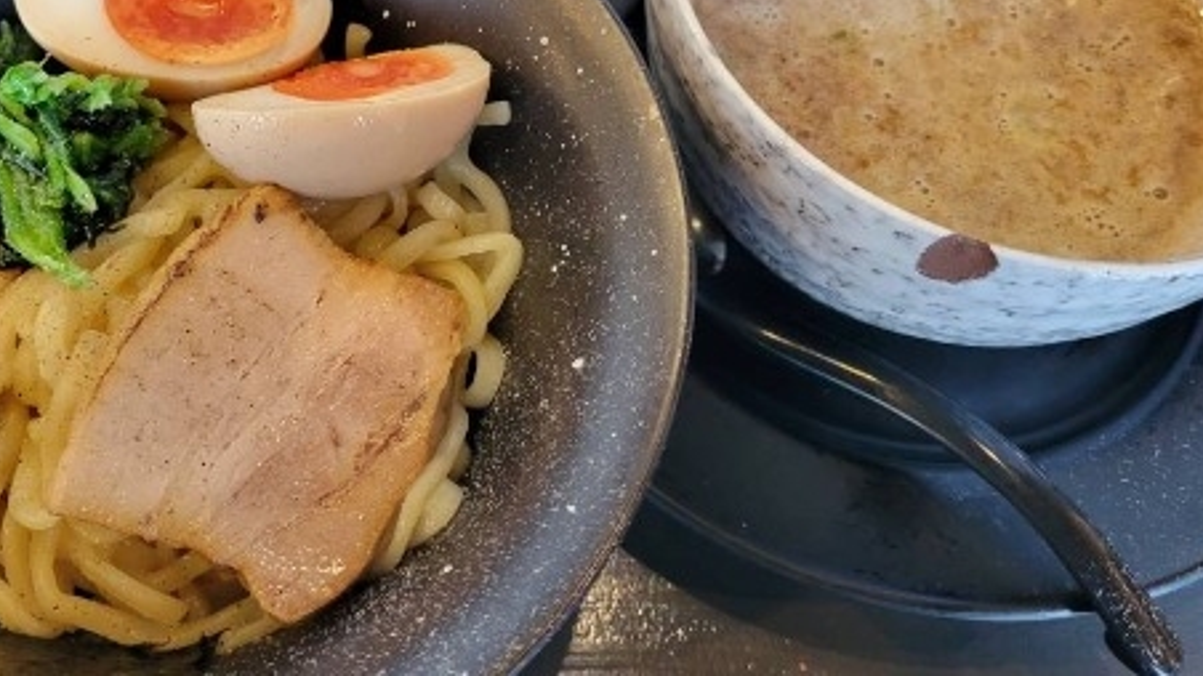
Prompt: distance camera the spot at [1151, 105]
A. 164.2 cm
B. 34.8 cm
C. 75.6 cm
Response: B

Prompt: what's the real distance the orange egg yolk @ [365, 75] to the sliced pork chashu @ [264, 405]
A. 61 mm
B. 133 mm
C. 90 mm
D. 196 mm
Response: A

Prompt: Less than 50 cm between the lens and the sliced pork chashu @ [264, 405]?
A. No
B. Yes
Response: B

